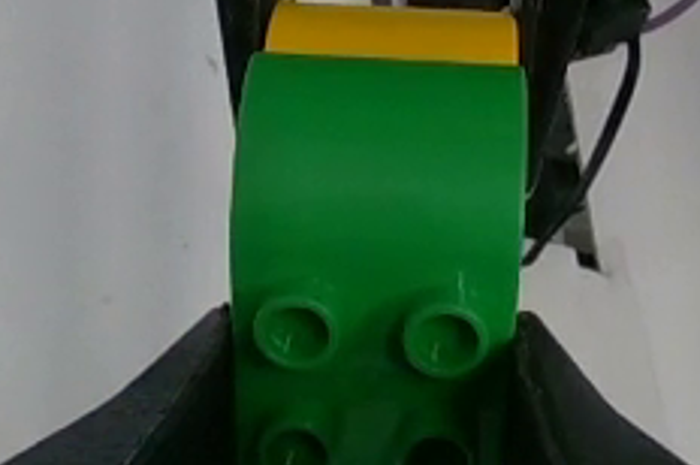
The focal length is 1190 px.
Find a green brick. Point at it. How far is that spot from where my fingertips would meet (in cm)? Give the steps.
Where the fingertips would meet: at (371, 335), depth ≈ 14.9 cm
Green brick: at (369, 221), depth ≈ 12.7 cm
Ahead = object depth - fingertip depth = 12.7 - 14.9 = -2.2 cm
Right of the fingertips ≈ 0.1 cm
Down from the fingertips ≈ -1.5 cm
Distance = √(ahead² + right² + down²) = √((-2.2)² + 0.1² + (-1.5)²) = 2.7 cm
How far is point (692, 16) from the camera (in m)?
0.78
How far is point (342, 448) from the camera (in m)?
0.14
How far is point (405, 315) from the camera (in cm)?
13.0
